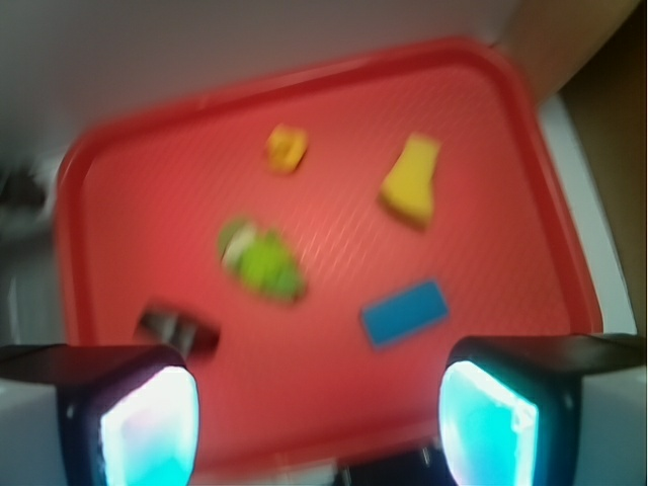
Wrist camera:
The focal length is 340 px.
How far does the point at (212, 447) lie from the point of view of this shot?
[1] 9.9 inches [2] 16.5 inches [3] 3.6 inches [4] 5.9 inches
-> 1
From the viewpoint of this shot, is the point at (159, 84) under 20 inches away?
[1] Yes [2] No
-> 1
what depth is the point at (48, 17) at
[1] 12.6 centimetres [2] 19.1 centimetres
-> 2
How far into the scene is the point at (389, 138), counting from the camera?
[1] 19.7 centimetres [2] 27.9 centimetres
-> 2
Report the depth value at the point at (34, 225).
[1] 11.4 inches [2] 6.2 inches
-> 1
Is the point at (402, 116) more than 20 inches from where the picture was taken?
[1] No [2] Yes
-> 1
